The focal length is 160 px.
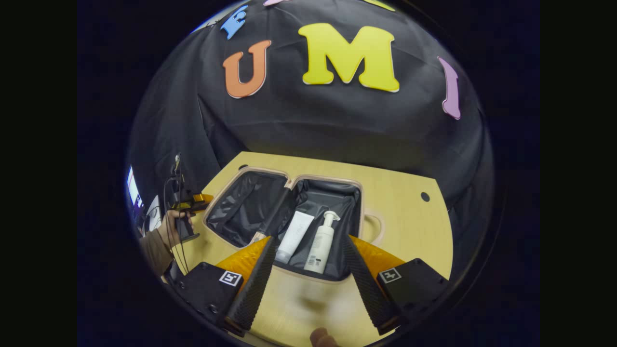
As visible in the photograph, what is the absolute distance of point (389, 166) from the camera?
0.673 m

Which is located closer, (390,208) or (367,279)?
(367,279)

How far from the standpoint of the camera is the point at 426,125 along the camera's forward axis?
0.456 m

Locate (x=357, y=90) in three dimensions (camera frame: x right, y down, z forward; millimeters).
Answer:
(185, -412, 468)

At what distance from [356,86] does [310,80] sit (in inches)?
7.06

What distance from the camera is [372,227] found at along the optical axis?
1.462 feet

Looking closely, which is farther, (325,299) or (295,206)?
(295,206)

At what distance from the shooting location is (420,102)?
39.7 cm

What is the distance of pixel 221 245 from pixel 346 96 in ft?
2.441

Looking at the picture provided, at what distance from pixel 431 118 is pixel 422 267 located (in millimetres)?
657

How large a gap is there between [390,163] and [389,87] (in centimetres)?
38.6

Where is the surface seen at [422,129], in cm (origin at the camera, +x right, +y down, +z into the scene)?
(46.4, -26.8, 47.8)

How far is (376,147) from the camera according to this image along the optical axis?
62.5cm

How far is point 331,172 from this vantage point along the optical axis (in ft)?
2.154

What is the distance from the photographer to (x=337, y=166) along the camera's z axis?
0.689 metres

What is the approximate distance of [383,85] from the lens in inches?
16.03

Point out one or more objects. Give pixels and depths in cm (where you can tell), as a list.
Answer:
- open suitcase (241, 205)
- light wooden table (409, 221): 42.8 cm

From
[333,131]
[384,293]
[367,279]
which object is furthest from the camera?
[333,131]
